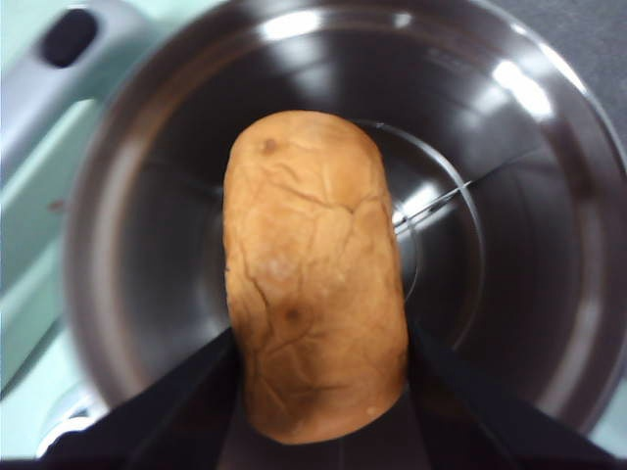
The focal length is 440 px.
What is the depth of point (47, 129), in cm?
14.5
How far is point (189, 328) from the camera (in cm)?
15.0
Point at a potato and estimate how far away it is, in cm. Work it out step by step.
Position in the image: (314, 288)
Edges: (295, 110), (330, 437)
Span in the image = sqrt((330 - 295)^2 + (437 - 110)^2) = 329 px
Actual span: about 7.9 cm
Distance = focal length * actual span / span in the image = 440 * 7.9 / 329 = 10.6 cm
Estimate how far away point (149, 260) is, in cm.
14.7
